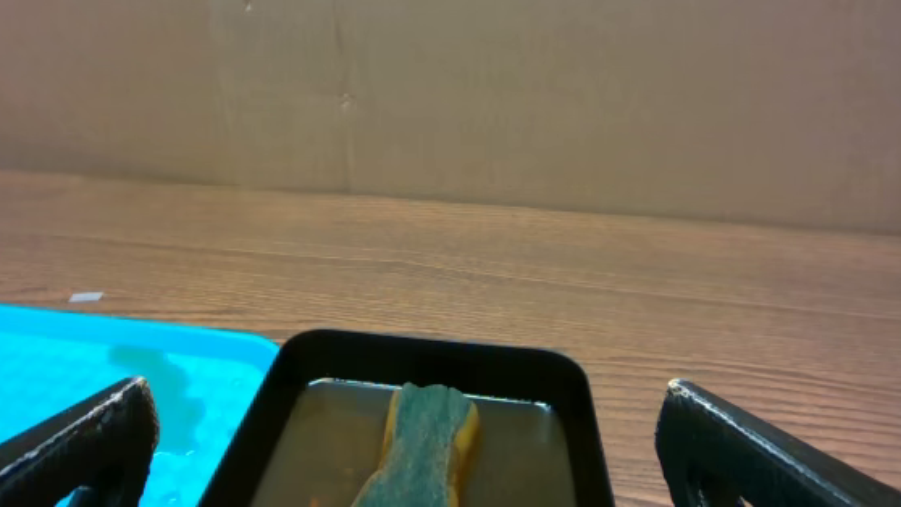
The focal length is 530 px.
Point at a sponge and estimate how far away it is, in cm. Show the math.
Pixel: (431, 415)
Endpoints: (385, 442), (464, 464)
Apparent size = sqrt((464 - 385)**2 + (464 - 442)**2) = 82 px
Real size ~ 4.3 cm
Depth = focal length * real size / apparent size = 530 * 4.3 / 82 = 27.8 cm
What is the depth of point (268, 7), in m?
0.572
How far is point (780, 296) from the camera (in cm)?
45.7
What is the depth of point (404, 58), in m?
0.572
